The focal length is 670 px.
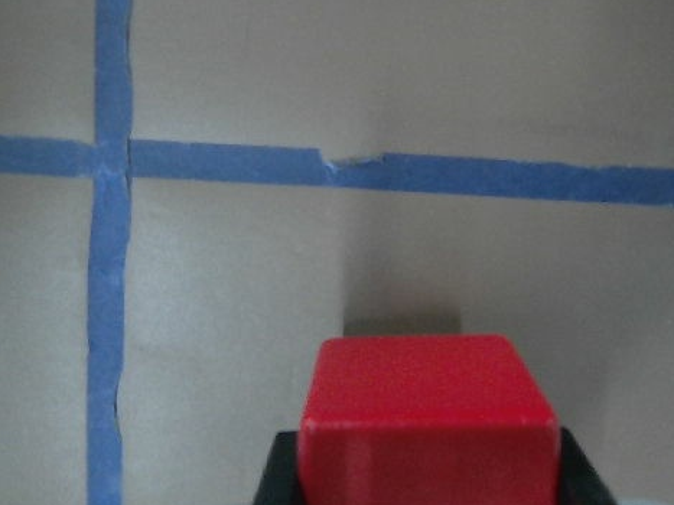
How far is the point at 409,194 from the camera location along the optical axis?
0.176m

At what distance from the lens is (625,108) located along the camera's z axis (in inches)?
6.65

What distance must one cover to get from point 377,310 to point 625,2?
0.102 meters

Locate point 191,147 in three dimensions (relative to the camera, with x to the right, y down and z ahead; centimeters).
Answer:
(-3.8, -2.8, 17.8)

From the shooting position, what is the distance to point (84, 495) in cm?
19.8

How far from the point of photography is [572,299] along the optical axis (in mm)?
179

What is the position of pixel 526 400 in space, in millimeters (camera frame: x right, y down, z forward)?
(37, 29, 132)

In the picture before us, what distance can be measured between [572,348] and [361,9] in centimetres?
10.6

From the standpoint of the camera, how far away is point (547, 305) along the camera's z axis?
0.589 ft

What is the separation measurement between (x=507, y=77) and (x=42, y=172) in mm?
125

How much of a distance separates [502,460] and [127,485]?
11.8 centimetres

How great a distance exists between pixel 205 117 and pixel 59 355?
78 millimetres

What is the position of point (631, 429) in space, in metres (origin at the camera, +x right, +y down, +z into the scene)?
(0.082, 0.049, 0.184)

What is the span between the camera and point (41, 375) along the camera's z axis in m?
0.192

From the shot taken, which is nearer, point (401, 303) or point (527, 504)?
point (527, 504)

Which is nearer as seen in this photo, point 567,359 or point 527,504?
point 527,504

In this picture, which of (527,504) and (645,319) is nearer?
(527,504)

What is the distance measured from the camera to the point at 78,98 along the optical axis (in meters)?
0.178

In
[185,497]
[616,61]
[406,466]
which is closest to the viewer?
[406,466]

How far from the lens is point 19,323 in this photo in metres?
0.190

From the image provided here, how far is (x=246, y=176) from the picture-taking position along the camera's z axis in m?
0.178

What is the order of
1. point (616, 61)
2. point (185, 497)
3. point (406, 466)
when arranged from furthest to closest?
point (185, 497) → point (616, 61) → point (406, 466)

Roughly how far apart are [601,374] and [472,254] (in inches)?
1.92
